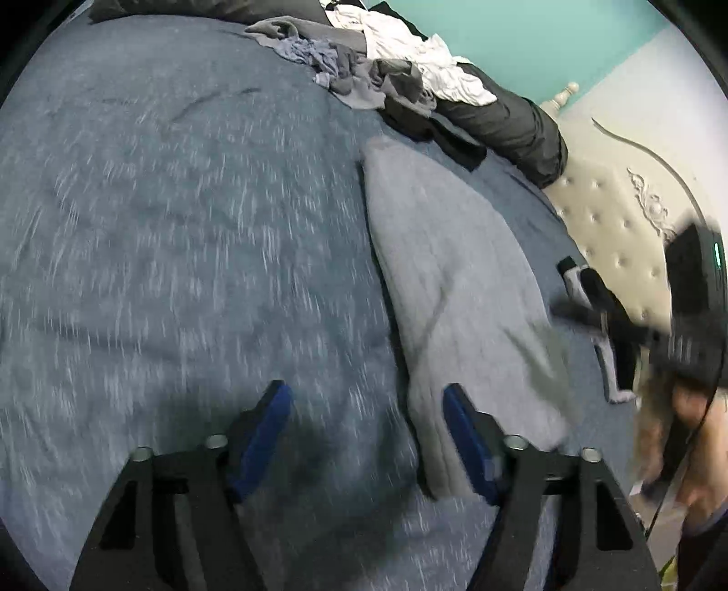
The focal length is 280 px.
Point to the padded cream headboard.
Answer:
(628, 218)

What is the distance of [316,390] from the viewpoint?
0.495 ft

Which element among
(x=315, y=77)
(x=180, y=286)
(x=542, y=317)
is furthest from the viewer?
(x=315, y=77)

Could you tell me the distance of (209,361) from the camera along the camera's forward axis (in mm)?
123

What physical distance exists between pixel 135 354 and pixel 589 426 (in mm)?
554

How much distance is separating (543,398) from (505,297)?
10.0cm

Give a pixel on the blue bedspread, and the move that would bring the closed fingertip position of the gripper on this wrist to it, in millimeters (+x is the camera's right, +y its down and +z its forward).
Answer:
(182, 227), offset (-110, -85, 8)

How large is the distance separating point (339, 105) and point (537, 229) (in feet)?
1.909

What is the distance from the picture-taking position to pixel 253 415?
0.280ft

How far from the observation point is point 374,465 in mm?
150

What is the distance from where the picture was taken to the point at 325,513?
0.398 ft

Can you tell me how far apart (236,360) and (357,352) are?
0.248 ft

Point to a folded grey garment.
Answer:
(459, 282)

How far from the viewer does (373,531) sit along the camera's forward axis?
127mm

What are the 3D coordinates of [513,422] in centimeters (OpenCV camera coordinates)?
(10.0, 7.4, 16.1)

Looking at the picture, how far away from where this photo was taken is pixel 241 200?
17.1cm

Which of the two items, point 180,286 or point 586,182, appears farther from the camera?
point 586,182

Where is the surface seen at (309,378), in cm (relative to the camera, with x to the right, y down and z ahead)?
(-3.1, 3.7, 15.1)

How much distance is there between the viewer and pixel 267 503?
109 millimetres

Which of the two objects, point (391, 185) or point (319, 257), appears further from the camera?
point (391, 185)
